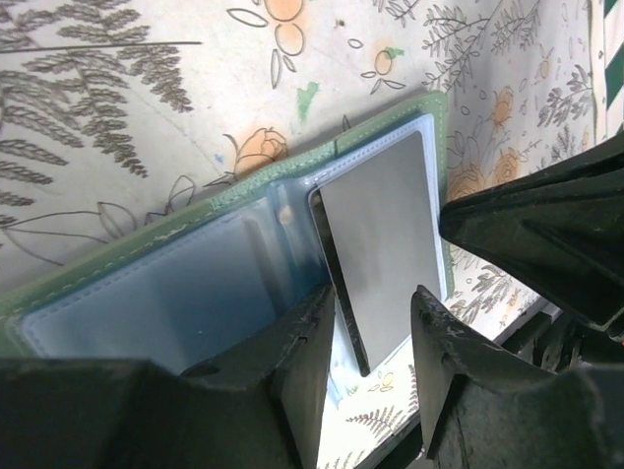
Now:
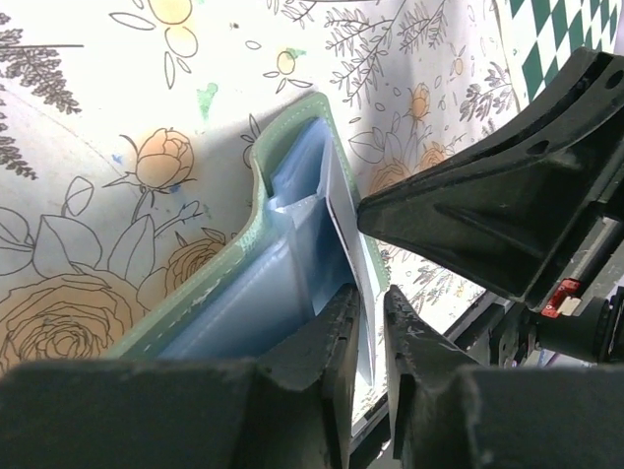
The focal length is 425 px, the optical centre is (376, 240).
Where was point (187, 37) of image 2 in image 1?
[295, 35]
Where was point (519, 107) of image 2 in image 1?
[596, 114]
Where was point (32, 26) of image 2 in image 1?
[158, 23]
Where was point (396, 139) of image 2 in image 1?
[475, 144]
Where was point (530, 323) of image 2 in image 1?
[576, 336]
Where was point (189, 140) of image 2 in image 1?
[286, 141]
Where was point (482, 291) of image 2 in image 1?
[534, 301]
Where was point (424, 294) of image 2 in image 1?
[480, 301]
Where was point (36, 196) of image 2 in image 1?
[145, 194]
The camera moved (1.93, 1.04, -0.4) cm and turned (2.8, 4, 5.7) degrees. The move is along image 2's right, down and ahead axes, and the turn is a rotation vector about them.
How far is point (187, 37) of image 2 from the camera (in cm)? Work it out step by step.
In image 1: (295, 35)
Lens distortion: small
Corrected for the turn = (295, 35) rotated by (-2.8, -4, -5.7) degrees = (247, 67)
Parallax in x = 247 − 187 = 60 px
Pixels from centre = 247 − 376 = -129 px
Depth = (focal length × move right − pixels from centre × move ahead) / parallax = (425 × 1.93 − (-129) × (-0.4)) / 60 = (820.25 − 51.6) / 60 = 768.65 / 60 = 12.8 cm
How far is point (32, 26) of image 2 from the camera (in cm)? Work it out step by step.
In image 1: (158, 23)
Lens distortion: small
Corrected for the turn = (158, 23) rotated by (-2.8, -4, -5.7) degrees = (104, 65)
Parallax in x = 104 − 32 = 72 px
Pixels from centre = 104 − 376 = -272 px
Depth = (focal length × move right − pixels from centre × move ahead) / parallax = (425 × 1.93 − (-272) × (-0.4)) / 72 = (820.25 − 108.8) / 72 = 711.45 / 72 = 9.9 cm
